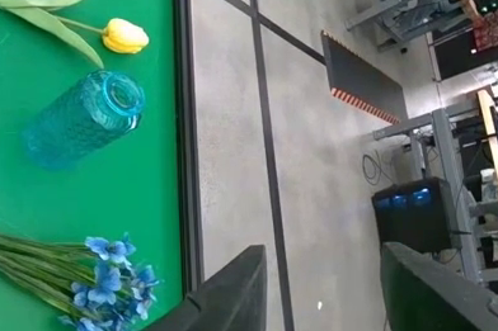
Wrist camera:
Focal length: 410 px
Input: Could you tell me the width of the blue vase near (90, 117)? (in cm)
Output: My estimate is 5 centimeters.
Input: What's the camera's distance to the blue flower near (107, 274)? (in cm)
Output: The blue flower near (107, 274) sits about 37 centimeters away.
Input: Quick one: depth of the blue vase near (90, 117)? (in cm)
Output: Depth: 32 centimeters.
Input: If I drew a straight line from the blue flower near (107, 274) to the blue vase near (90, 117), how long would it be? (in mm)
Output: About 144 millimeters apart.
